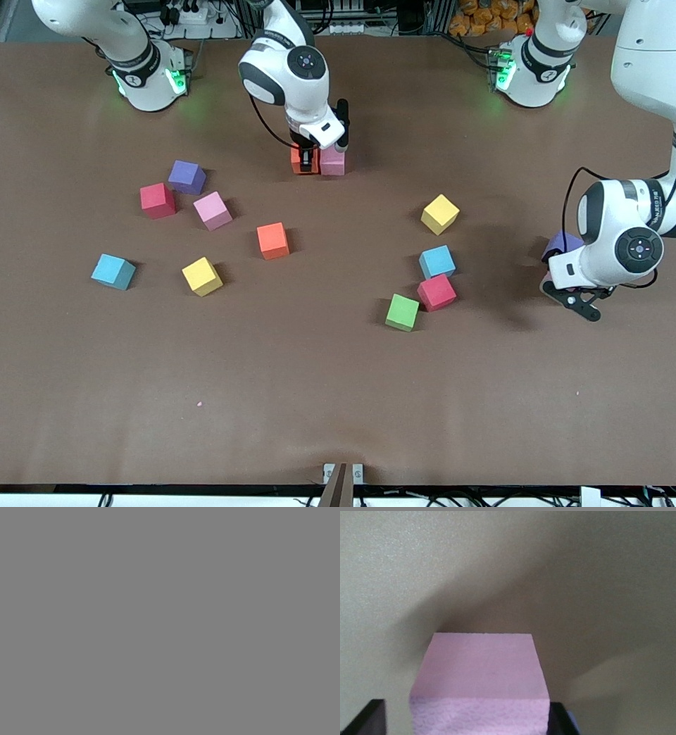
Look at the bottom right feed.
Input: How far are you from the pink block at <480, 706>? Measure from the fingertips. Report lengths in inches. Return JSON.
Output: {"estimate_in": 2.0}
